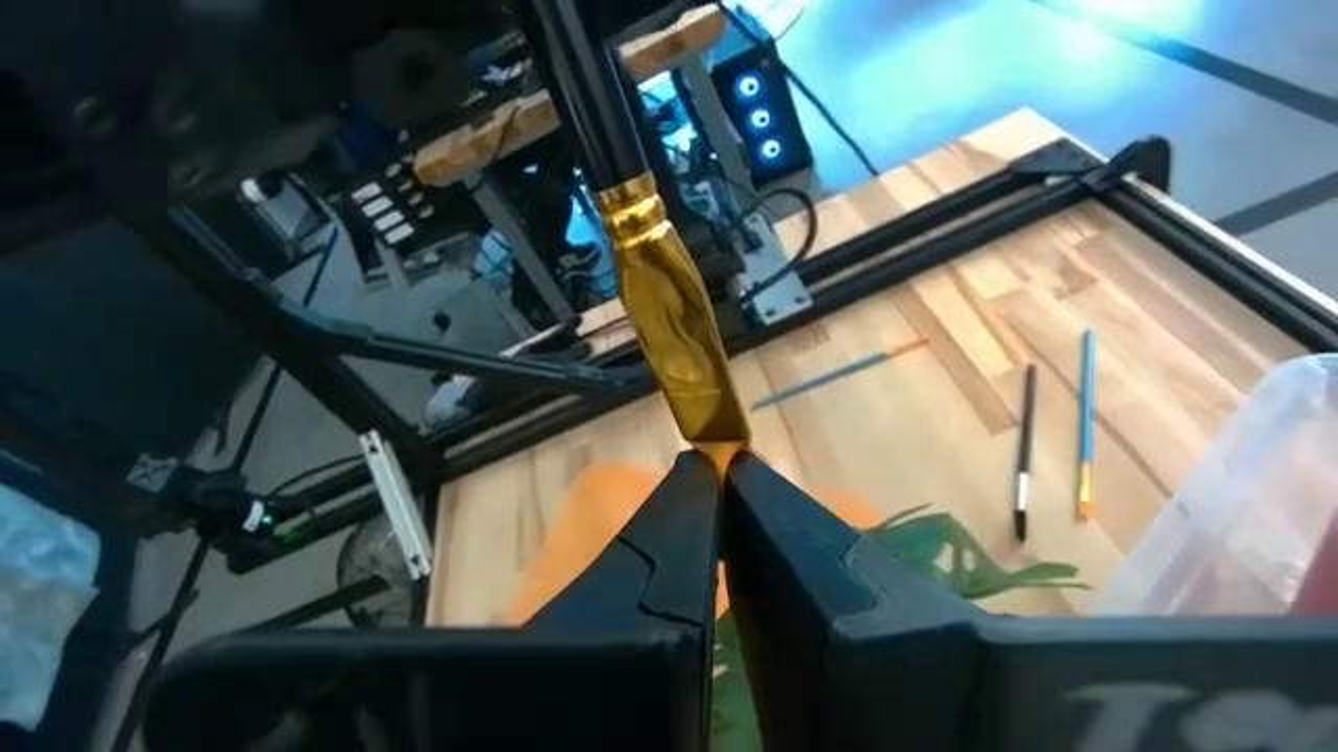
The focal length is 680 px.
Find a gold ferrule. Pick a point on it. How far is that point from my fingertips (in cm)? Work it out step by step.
Where the fingertips would meet: pixel (731, 487), depth ~ 10.9 cm
Gold ferrule: pixel (661, 291), depth ~ 10.3 cm
Forward = object depth - fingertip depth = 10.3 - 10.9 = -0.6 cm
Right of the fingertips ~ -1.1 cm
Down from the fingertips ~ -3.1 cm
Total distance = sqrt(forward**2 + right**2 + down**2) = sqrt((-0.6)**2 + (-1.1)**2 + (-3.1)**2) = 3.3 cm
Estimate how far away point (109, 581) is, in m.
2.30
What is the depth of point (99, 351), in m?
2.69
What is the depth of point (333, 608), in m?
1.93
